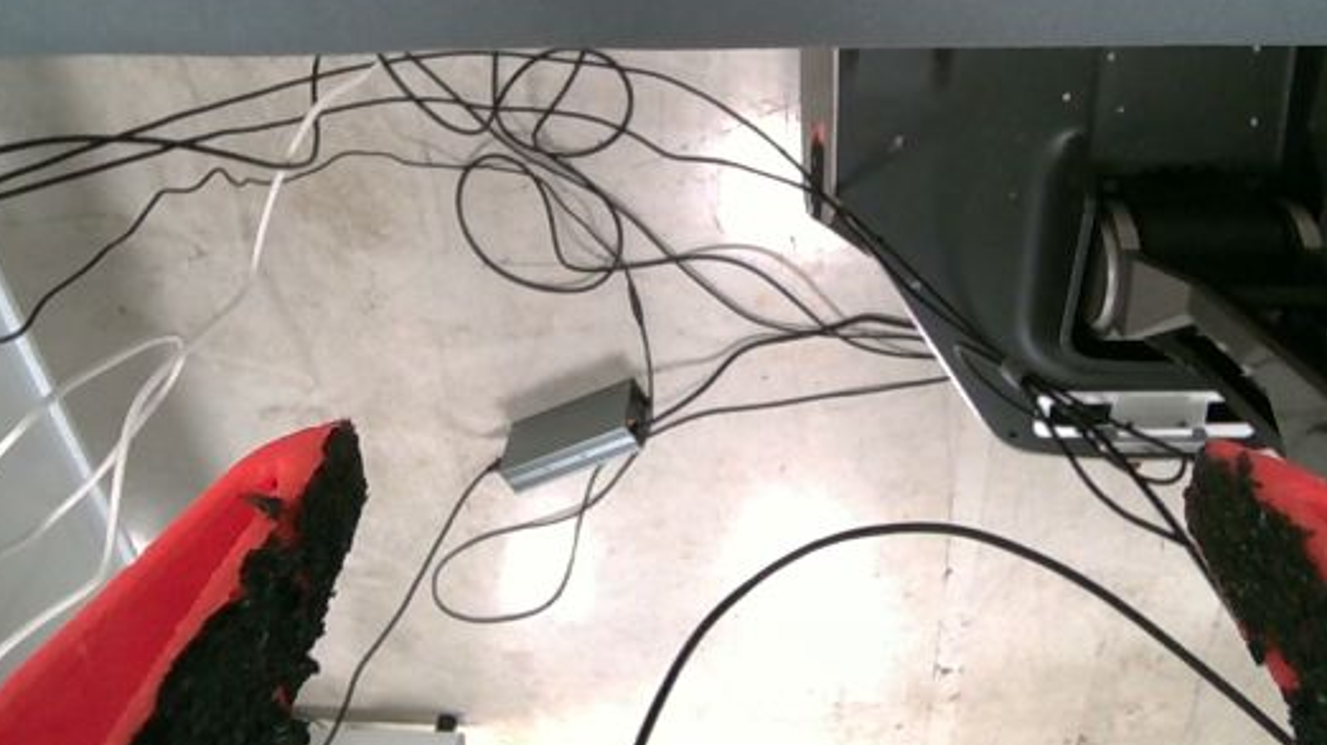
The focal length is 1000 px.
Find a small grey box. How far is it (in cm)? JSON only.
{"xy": [601, 428], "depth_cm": 139.9}
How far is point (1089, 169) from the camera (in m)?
0.88
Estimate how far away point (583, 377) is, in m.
1.47
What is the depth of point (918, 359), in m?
1.43
